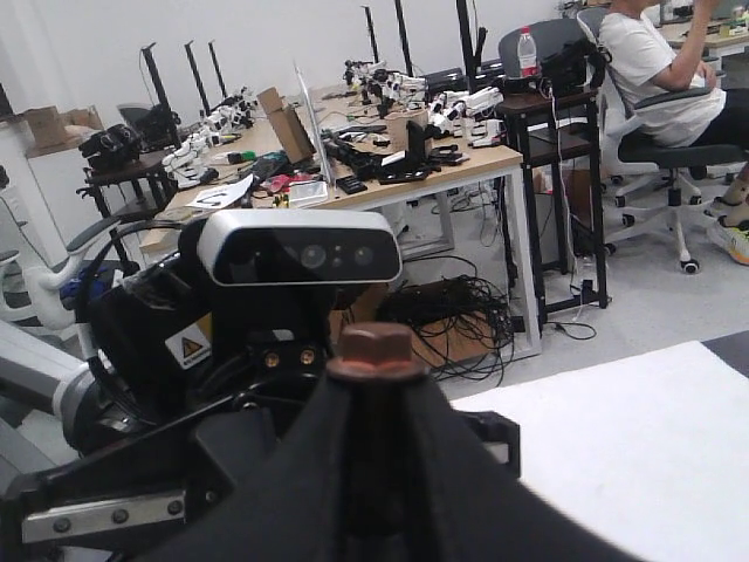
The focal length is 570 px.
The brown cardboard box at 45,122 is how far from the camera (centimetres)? 366.0 centimetres
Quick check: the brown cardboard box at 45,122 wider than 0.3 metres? no
